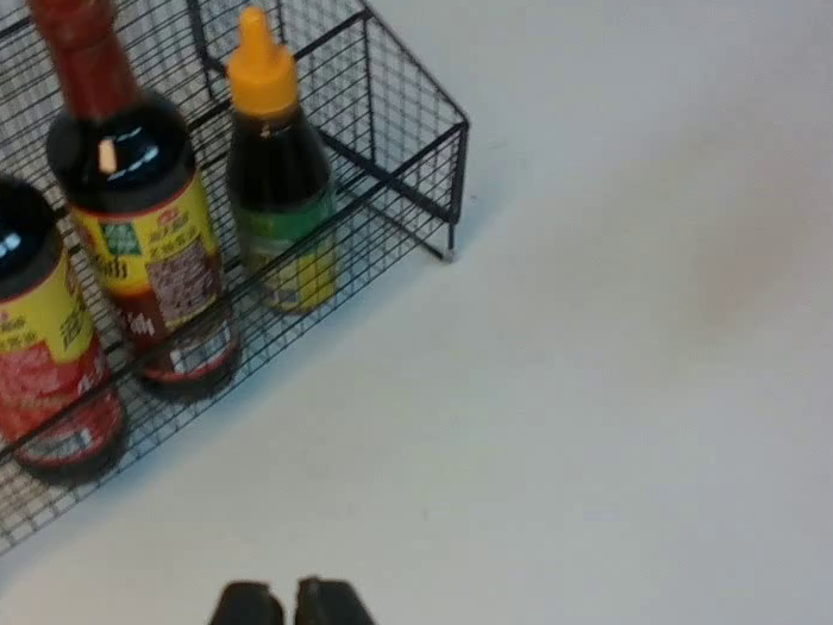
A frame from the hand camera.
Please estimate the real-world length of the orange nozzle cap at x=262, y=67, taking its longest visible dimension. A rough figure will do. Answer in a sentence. The overall length of the orange nozzle cap at x=262, y=67 works out to 48 mm.
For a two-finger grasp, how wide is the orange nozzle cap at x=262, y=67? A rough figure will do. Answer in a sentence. The estimated width of the orange nozzle cap at x=262, y=67 is 30 mm.
